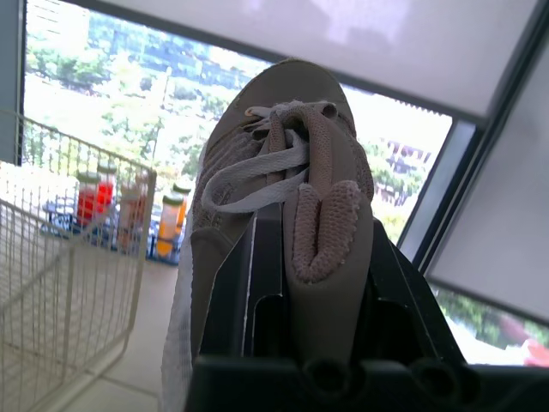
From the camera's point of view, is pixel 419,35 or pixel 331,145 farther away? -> pixel 419,35
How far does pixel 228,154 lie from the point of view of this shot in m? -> about 0.133 metres
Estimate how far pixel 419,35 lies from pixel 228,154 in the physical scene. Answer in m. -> about 0.906 metres
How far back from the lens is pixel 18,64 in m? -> about 1.005 metres
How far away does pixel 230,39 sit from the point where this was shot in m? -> about 0.890 metres
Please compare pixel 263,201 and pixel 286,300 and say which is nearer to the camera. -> pixel 286,300
